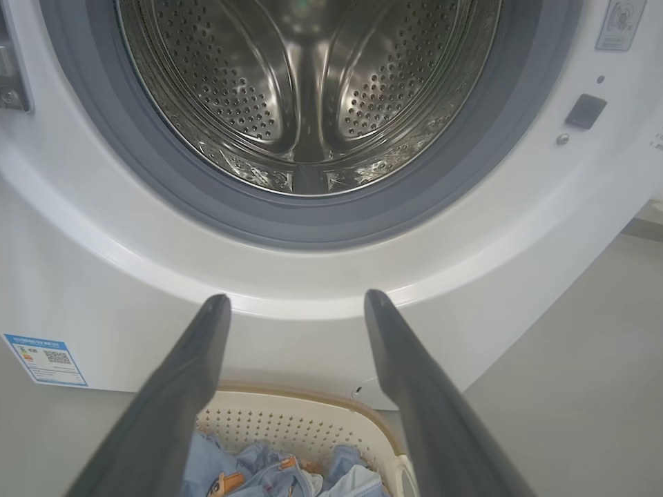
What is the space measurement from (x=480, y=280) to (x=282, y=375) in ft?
0.84

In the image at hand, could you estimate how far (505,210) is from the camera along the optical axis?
31.1 centimetres

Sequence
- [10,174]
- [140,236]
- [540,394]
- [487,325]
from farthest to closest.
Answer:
1. [540,394]
2. [487,325]
3. [140,236]
4. [10,174]

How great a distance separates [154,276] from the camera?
1.010 ft

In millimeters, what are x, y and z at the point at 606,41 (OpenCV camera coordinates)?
(181, -137, 232)

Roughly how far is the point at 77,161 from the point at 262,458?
0.38 meters

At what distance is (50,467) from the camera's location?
1.190 ft

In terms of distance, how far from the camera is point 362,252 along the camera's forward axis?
33.1cm

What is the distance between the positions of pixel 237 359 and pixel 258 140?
0.39 m

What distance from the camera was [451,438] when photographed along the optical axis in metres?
0.06

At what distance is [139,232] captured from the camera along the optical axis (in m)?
0.29

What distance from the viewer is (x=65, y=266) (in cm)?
28.2

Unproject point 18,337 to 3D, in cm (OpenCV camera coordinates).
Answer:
(-34.7, 9.8, 33.9)

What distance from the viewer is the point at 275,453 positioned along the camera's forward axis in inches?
15.25

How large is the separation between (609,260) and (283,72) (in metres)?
1.19

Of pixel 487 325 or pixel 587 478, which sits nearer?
pixel 487 325

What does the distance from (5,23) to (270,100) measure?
41.1 cm

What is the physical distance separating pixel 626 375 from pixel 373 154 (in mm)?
728

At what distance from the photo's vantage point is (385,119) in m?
0.61

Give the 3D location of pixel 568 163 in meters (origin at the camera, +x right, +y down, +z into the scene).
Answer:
(0.190, -0.068, 0.284)

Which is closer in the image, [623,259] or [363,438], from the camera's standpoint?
[363,438]

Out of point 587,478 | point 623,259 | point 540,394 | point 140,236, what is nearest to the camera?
point 140,236

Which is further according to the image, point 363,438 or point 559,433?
point 559,433
